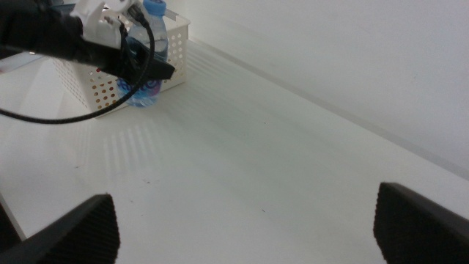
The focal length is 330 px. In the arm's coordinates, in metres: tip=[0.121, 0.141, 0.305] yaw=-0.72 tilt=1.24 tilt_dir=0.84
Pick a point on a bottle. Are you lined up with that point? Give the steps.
Bottle: at (160, 45)
Where the gripper would land if lowered vertically: below the picture
Error right in the picture ≈ -0.106 m
Error up in the picture ≈ 0.362 m
Picture right, in the arm's axes = (cos(yaw), sin(yaw)) = (cos(-0.72), sin(-0.72)) = (0.752, -0.659)
Picture up, in the arm's axes = (-sin(yaw), cos(yaw)) = (0.659, 0.752)
Move = error right × picture right + error up × picture up = -0.106 × (0.752, -0.659) + 0.362 × (0.659, 0.752) = (0.159, 0.342) m
Goal = tip + move = (0.121, 0.141) + (0.159, 0.342) = (0.280, 0.483) m
Distance to move = √(0.159² + 0.342²) = 0.377 m
Lined up (within 0.02 m)? 0.377 ≥ 0.02, so no
